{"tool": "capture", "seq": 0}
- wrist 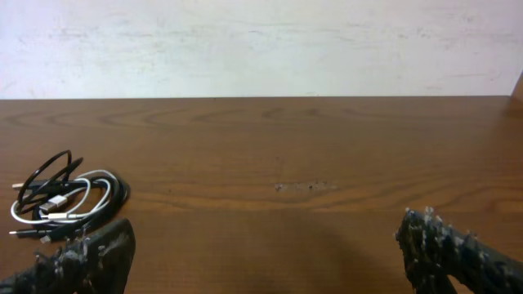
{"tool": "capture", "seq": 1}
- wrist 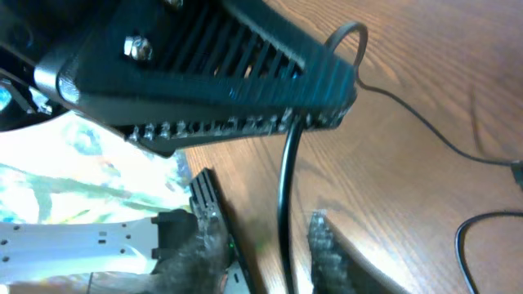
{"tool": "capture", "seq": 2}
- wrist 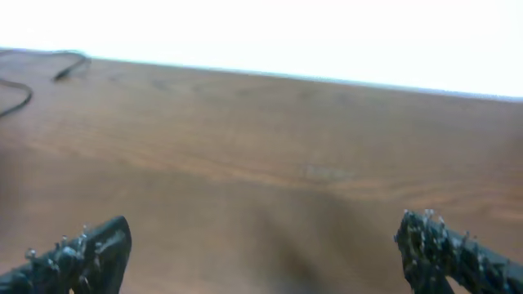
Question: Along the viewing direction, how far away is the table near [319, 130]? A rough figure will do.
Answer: 0.50 meters

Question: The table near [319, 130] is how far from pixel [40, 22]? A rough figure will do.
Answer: 0.75 meters

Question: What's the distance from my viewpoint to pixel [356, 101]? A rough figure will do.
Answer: 0.58 meters

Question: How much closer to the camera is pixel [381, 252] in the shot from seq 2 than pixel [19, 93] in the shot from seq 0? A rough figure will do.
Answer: 0.30 meters

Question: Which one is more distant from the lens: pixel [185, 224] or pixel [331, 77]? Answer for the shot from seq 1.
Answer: pixel [185, 224]

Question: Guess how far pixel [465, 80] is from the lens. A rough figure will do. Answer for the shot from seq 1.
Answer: 0.36 meters

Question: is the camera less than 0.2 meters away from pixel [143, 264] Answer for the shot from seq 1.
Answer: no

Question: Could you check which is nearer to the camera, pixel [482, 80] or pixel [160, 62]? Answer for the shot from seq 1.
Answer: pixel [160, 62]

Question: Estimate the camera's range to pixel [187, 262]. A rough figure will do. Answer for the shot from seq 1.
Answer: 0.06 meters

